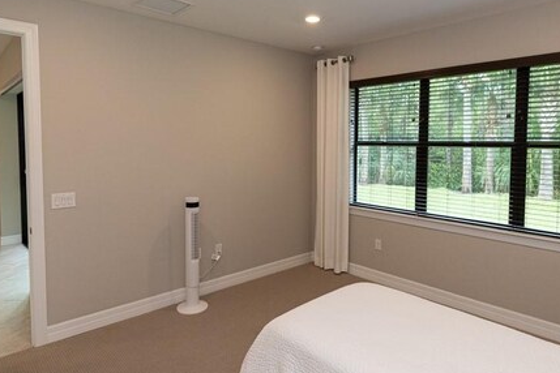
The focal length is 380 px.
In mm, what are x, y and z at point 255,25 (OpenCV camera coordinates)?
(-228, -1507, 3431)

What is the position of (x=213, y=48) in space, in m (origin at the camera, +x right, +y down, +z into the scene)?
(-0.66, -1.38, 3.70)

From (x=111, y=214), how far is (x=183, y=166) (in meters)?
0.76

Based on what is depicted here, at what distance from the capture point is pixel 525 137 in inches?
119

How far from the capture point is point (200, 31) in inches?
141

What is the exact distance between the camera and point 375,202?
169 inches

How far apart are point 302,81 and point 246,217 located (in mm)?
1767

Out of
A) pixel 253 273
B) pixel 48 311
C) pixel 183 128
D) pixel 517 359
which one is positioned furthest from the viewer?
pixel 253 273

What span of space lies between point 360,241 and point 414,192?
2.83 ft

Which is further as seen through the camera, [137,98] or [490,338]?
[137,98]

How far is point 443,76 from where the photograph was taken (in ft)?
11.4

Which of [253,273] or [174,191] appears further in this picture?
[253,273]

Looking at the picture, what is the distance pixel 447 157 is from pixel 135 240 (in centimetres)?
299

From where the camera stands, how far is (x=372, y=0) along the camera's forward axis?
280cm

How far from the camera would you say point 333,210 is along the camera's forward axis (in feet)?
14.5

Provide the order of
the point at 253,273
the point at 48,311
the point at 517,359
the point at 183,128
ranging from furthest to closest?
the point at 253,273 > the point at 183,128 > the point at 48,311 > the point at 517,359

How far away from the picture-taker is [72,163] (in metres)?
3.01

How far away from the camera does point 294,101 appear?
4.49 meters

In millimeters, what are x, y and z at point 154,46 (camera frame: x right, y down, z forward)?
(-1106, -1251, 3315)

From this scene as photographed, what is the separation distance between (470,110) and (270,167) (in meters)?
2.16

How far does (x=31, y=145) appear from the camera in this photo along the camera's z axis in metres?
2.81

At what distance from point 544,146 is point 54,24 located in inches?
153

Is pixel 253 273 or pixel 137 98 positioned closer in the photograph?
pixel 137 98
